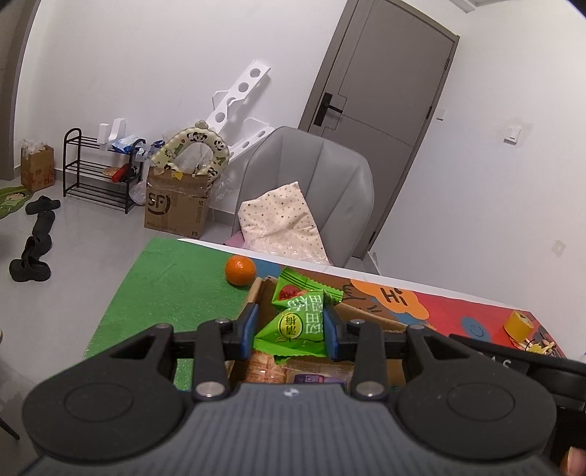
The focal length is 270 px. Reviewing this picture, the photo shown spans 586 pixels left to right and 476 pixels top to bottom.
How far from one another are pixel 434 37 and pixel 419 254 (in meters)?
1.59

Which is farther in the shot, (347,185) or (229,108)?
(229,108)

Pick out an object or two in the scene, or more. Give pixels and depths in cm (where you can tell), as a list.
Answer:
- grey chair [311,183]: 99.4 cm
- yellow tape roll [520,324]: 46.9 cm
- open cardboard box [366,315]
- orange [240,270]: 36.0 cm

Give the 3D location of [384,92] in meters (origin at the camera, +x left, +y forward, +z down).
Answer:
(-0.630, 1.577, -1.035)

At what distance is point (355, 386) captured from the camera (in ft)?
0.20

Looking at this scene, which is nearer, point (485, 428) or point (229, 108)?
point (485, 428)

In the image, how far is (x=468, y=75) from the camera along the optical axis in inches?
49.44

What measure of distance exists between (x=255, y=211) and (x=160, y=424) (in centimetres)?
86.6

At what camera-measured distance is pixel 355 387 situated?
61 mm

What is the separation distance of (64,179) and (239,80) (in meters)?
1.45

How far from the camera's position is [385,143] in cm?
176.8

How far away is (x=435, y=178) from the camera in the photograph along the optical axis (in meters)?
1.54

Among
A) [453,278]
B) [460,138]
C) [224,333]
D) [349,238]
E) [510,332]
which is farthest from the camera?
[460,138]

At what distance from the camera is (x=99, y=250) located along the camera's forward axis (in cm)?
128.7

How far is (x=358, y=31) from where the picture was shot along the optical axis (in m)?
1.35

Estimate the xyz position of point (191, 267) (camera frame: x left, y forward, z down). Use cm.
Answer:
(14.0, 36.8, 3.2)

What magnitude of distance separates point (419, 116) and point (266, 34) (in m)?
1.20

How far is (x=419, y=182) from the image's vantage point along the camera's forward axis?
171.3 cm
